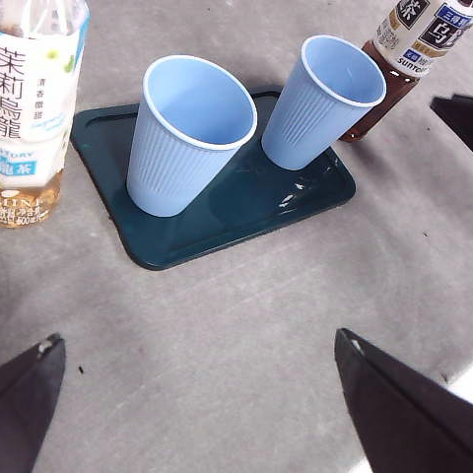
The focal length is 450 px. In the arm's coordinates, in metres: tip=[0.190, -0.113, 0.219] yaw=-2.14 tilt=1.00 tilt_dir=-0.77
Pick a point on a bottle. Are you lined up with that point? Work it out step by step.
Bottle: pixel (15, 48)
Going straight down, the gripper lands at: (107, 460)
Gap right in the picture ≈ -0.081 m
Gap up in the picture ≈ 0.138 m
Picture right, in the arm's axes = (cos(yaw), sin(yaw)) = (cos(-2.14), sin(-2.14)) = (-0.539, -0.842)
Picture up, in the arm's axes = (-sin(yaw), cos(yaw)) = (0.842, -0.539)
Move = gap right × picture right + gap up × picture up = -0.081 × (-0.539, -0.842) + 0.138 × (0.842, -0.539) = (0.160, -0.006) m
Goal = tip + move = (0.190, -0.113) + (0.160, -0.006) = (0.350, -0.119) m
Distance to move = √(0.160² + (-0.006)²) = 0.160 m
Lined up (within 0.02 m)? 0.160 ≥ 0.02, so no
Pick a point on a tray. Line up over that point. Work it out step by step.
Tray: pixel (254, 197)
Going straight down, the gripper lands at: (107, 460)
Gap right in the picture ≈ 0.111 m
Gap up in the picture ≈ 0.233 m
Picture right, in the arm's axes = (cos(yaw), sin(yaw)) = (cos(-2.14), sin(-2.14)) = (-0.539, -0.842)
Picture up, in the arm's axes = (-sin(yaw), cos(yaw)) = (0.842, -0.539)
Move = gap right × picture right + gap up × picture up = 0.111 × (-0.539, -0.842) + 0.233 × (0.842, -0.539) = (0.136, -0.219) m
Goal = tip + move = (0.190, -0.113) + (0.136, -0.219) = (0.326, -0.332) m
Distance to move = √(0.136² + (-0.219)²) = 0.258 m
Already lined up (within 0.02 m)? 0.258 ≥ 0.02, so no
